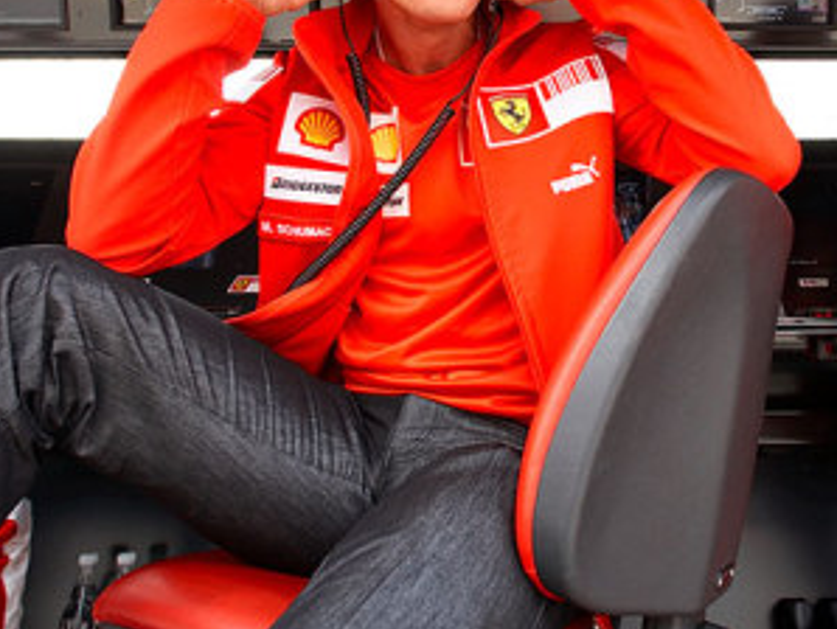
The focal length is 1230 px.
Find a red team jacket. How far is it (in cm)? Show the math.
Location: (506, 136)
Opposite edges: (74, 186), (770, 102)
Size in the image = √((770 - 74)² + (186 - 102)²) = 701 px
True size ≈ 74.9 cm
Depth = focal length × true size / size in the image = 1230 × 74.9 / 701 = 131.4 cm
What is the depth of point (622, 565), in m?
0.980
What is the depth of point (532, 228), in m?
1.277
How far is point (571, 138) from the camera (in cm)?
134.1
